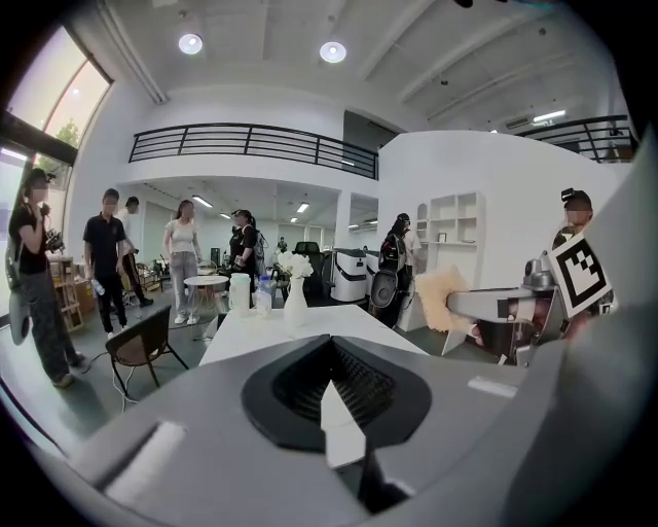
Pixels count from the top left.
Operator: Who's farther from the camera here, the sponge near column 436, row 294 or the surface at column 384, row 231? Reply in plain English.
Robot: Comparing how far the sponge near column 436, row 294 and the surface at column 384, row 231 are from the camera, the farther is the surface at column 384, row 231.
Operator: dist the surface at column 213, row 256 to the sponge near column 436, row 294? Reply in plain English.
Robot: The real-world distance between the surface at column 213, row 256 and the sponge near column 436, row 294 is approximately 614 cm.
Operator: Pick the nearer of the surface at column 374, row 292 and the surface at column 301, row 202. Reply in plain English.
Robot: Between the surface at column 301, row 202 and the surface at column 374, row 292, the nearer to the camera turns out to be the surface at column 374, row 292.
Operator: If you stretched a string from the surface at column 326, row 144 straight to the surface at column 374, row 292, how long would it be? Reply in plain English.
Robot: The real-world distance between the surface at column 326, row 144 and the surface at column 374, row 292 is approximately 336 cm.
Operator: Which is closer: the surface at column 213, row 256, the surface at column 457, row 170? Reply in plain English.
Robot: In the depth comparison of the surface at column 213, row 256 and the surface at column 457, row 170, the closer one is the surface at column 457, row 170.
Operator: Is it the surface at column 326, row 144 or the surface at column 214, row 240 that's closer to the camera? Reply in plain English.
Robot: Comparing the surface at column 326, row 144 with the surface at column 214, row 240, the nearer to the camera is the surface at column 326, row 144.
Operator: Based on this photo, what's the distance between the surface at column 457, row 170 and the surface at column 384, row 231? Reply in plain English.
Robot: From the surface at column 457, row 170 to the surface at column 384, row 231 it is 182 cm.
